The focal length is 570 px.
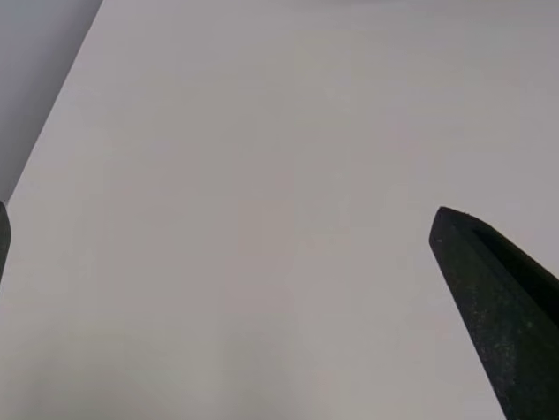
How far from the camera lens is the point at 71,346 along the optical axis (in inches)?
11.20

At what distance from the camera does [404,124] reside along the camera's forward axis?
345 mm

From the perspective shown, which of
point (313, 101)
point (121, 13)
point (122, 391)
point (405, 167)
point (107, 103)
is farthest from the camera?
point (121, 13)

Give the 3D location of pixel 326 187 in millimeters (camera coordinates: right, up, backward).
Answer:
(24, 12, -325)

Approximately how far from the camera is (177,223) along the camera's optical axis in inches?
12.84

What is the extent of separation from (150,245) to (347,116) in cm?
14.1

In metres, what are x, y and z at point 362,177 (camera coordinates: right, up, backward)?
(0.044, 0.017, -0.325)

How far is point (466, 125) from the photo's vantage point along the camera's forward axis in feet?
1.105

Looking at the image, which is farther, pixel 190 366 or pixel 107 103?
pixel 107 103

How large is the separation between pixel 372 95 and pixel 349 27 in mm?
72

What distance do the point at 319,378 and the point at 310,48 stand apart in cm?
23.7

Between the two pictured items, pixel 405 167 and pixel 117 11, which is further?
pixel 117 11

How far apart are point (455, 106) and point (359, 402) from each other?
7.23 inches

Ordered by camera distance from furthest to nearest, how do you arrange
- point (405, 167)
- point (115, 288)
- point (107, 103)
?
point (107, 103)
point (405, 167)
point (115, 288)

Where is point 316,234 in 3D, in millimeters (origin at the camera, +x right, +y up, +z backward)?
(18, -13, -306)

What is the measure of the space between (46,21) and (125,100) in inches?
4.20

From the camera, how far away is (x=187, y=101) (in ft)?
1.293

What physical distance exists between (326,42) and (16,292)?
26.2 cm

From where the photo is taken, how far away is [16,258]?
0.329 m

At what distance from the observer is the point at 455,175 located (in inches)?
12.44

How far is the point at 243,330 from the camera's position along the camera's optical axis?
0.277m

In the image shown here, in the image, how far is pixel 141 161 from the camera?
1.192 ft

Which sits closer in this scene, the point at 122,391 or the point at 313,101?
the point at 122,391
